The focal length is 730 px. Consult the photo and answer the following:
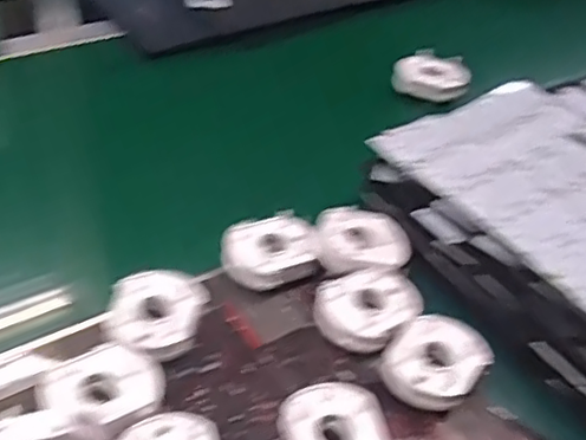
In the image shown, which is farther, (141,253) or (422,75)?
(141,253)

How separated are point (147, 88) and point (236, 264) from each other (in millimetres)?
437

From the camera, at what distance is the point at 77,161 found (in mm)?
1000

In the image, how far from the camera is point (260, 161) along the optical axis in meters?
0.946

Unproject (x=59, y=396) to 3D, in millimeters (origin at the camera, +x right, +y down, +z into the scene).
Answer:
(-148, 112, 453)

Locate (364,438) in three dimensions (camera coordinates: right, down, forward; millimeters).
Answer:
(45, 139, 458)

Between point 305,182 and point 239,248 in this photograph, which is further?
point 305,182

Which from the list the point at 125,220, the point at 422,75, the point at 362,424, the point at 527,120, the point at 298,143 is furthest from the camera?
the point at 125,220

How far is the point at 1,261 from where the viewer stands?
1.036m

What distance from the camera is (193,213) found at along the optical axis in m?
1.012

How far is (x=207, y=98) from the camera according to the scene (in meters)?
0.930

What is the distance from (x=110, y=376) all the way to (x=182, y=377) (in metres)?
0.063

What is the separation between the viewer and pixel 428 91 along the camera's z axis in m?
0.818

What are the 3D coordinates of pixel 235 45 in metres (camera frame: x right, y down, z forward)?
(-0.071, -0.212, 0.896)

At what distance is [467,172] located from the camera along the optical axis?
0.630 meters

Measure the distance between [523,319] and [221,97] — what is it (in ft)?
1.682

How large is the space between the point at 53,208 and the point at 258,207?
29.5cm

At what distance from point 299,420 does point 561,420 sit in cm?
20.6

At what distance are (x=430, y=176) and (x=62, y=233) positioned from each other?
614 mm

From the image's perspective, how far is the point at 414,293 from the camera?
0.562m

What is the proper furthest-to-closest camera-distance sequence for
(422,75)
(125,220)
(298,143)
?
(125,220)
(298,143)
(422,75)

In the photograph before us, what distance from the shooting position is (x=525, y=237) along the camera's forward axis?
0.573m

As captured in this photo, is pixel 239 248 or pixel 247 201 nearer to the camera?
pixel 239 248
